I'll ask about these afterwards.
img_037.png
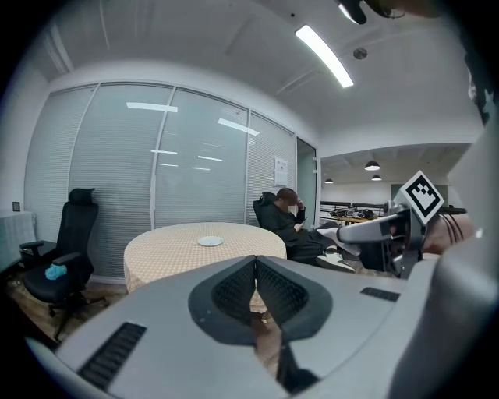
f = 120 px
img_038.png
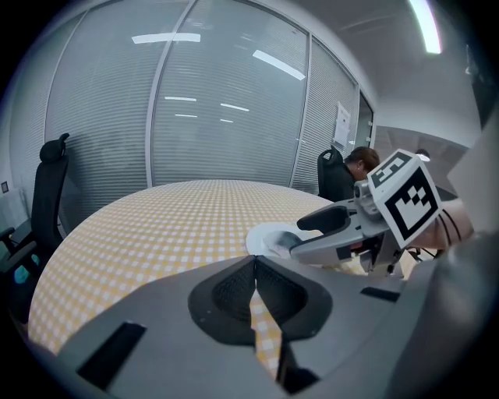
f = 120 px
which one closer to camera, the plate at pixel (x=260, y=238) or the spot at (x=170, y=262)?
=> The spot at (x=170, y=262), it seems.
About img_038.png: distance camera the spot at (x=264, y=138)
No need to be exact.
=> Roughly 0.8 metres from the viewpoint.
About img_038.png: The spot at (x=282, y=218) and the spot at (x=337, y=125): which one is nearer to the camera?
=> Looks like the spot at (x=282, y=218).
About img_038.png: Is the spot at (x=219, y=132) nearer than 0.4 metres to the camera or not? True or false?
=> false
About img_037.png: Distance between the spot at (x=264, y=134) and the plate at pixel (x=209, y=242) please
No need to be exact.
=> 1.7 metres or so.
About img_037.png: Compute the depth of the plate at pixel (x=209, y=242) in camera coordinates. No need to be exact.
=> That's 0.6 metres.
